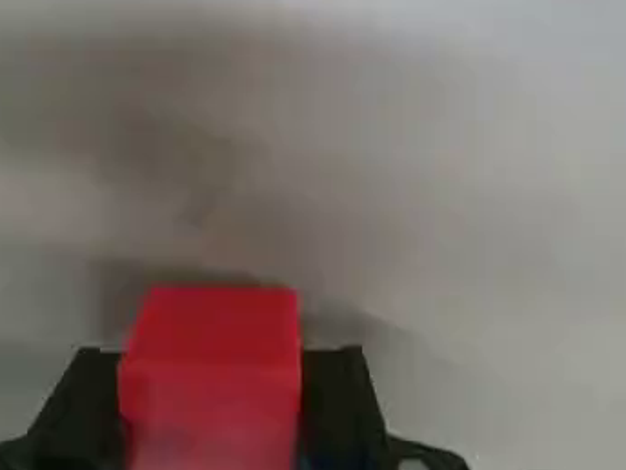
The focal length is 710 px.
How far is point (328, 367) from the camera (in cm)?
13.8
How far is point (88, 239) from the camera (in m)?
0.169
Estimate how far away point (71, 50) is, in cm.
15.8
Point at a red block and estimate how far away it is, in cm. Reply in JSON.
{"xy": [210, 368], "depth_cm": 12.2}
